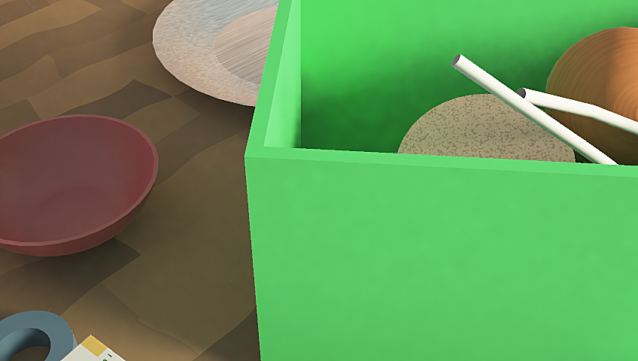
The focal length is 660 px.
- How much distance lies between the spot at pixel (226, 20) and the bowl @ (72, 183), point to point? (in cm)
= 26.4
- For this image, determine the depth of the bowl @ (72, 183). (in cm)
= 49.9
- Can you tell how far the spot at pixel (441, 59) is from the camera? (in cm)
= 45.6
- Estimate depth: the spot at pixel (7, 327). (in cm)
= 38.6
